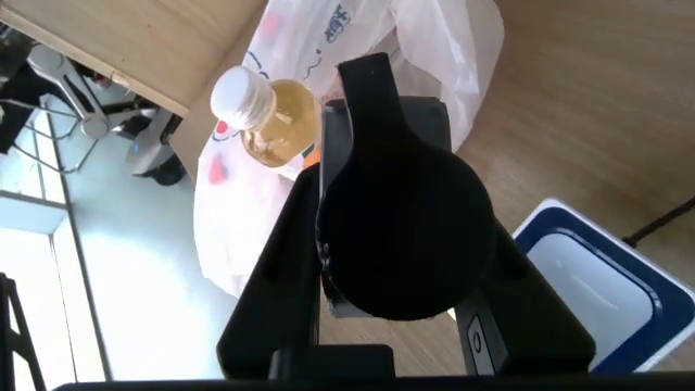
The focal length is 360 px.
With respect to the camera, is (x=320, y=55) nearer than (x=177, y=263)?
Yes

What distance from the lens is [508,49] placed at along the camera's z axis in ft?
1.086

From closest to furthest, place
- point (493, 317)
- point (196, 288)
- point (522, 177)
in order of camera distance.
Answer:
point (493, 317) → point (522, 177) → point (196, 288)

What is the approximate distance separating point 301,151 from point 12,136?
2.771 m

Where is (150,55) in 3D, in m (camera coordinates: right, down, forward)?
(-0.302, -0.213, 0.538)

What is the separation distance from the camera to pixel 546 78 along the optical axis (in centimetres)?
30.5

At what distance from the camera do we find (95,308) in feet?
6.118

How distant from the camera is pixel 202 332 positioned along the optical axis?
1422 mm

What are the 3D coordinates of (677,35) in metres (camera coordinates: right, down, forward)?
(0.246, -0.119, 0.263)

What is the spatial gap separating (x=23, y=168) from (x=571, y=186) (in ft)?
10.743

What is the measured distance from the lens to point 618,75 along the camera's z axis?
275 mm

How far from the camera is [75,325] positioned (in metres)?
1.885

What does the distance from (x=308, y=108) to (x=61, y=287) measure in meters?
2.551

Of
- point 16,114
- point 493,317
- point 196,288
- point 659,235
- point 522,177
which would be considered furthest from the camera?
point 16,114

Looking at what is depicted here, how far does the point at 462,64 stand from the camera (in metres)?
0.278

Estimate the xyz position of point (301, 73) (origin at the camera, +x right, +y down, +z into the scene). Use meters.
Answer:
(-0.041, -0.108, 0.315)

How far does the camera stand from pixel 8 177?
2.342 meters

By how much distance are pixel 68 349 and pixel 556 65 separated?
2469 millimetres

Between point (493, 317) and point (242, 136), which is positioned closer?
point (493, 317)

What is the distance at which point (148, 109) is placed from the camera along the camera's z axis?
1.701 meters

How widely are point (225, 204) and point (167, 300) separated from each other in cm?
152.6

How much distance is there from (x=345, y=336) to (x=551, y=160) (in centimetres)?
23.4

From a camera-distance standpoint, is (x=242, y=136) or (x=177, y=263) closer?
(x=242, y=136)
